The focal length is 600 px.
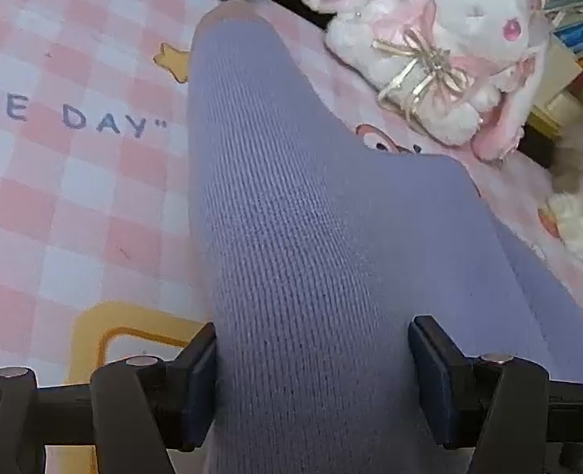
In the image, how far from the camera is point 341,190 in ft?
0.51

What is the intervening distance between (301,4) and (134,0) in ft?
0.64

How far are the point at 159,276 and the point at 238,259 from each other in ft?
0.43

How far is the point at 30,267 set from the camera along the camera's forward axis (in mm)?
226

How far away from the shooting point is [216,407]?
12.7 centimetres

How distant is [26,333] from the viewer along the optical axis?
0.21 m

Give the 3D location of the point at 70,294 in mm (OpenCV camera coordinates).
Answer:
(-90, 24, 231)

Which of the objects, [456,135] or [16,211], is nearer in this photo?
[16,211]

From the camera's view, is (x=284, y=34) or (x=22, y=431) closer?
(x=22, y=431)

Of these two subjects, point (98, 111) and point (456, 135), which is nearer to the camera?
point (98, 111)

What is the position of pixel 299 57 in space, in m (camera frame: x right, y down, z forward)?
(0.005, -0.142, 0.460)

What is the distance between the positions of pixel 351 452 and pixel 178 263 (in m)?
0.17

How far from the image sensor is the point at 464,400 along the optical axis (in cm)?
10.7

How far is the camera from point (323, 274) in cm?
13.9

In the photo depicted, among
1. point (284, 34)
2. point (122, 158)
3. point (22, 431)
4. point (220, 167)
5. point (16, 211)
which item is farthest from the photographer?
point (284, 34)

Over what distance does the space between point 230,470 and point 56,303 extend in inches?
5.19

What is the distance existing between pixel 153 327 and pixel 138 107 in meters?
0.13

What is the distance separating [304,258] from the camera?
140 millimetres

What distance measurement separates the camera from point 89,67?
31.1 centimetres

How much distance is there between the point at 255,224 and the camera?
0.14 meters

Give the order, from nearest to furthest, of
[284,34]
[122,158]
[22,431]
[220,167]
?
[22,431] < [220,167] < [122,158] < [284,34]

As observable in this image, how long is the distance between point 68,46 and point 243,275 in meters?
0.23

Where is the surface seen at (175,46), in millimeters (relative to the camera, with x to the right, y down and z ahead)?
(-76, -123, 370)
